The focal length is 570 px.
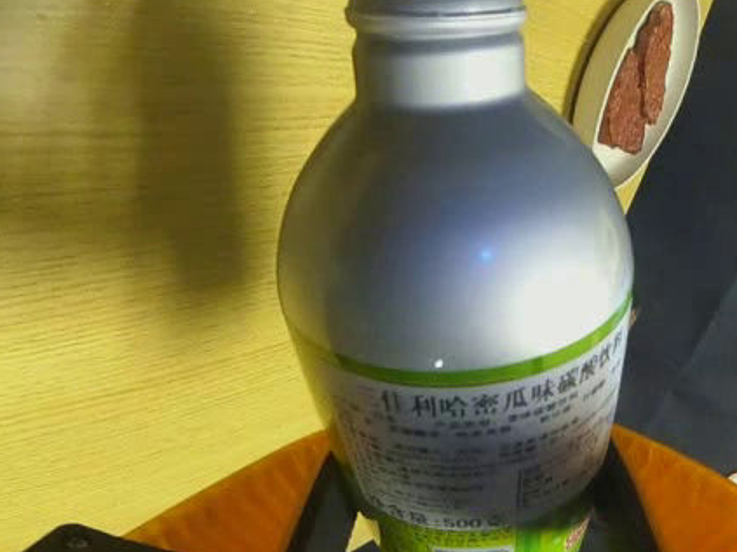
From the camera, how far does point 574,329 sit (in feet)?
0.265

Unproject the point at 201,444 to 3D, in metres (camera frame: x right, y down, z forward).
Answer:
(-0.102, 0.115, 0.318)

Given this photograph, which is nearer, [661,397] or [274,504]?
[274,504]

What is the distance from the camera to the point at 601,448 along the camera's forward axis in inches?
4.24

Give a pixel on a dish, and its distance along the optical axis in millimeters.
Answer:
[640,82], 401 millimeters

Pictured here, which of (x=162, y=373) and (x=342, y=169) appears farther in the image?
(x=162, y=373)

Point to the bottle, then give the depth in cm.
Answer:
(455,256), 7.5 cm

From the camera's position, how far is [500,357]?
0.079m

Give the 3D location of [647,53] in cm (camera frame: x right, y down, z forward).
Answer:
(21.3, -19.9, 37.4)

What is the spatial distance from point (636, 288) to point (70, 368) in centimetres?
70.8

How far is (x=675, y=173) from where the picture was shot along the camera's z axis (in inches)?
25.76

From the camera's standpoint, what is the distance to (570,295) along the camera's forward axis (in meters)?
0.079

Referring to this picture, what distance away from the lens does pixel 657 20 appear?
14.13 inches

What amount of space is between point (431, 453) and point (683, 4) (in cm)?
47.9

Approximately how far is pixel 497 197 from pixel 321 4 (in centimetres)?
18.7

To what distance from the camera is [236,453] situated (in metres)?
0.347

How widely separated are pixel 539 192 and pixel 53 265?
19.8 cm

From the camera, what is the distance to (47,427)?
238 mm

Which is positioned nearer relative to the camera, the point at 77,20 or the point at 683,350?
the point at 77,20
